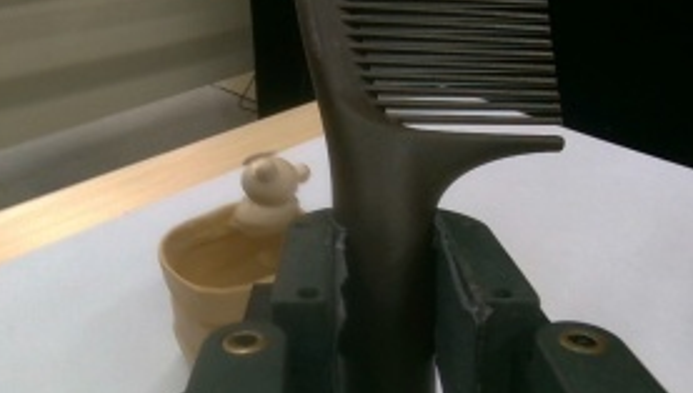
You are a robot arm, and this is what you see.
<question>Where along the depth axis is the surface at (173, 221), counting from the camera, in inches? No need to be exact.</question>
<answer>15 in</answer>
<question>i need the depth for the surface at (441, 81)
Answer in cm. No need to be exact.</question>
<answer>10 cm</answer>
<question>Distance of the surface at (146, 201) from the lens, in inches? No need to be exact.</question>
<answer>18 in</answer>
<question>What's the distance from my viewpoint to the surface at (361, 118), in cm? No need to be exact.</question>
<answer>9 cm</answer>
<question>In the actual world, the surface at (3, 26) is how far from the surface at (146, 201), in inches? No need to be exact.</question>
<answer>43 in</answer>
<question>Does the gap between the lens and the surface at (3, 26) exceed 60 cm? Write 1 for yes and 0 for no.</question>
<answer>1</answer>
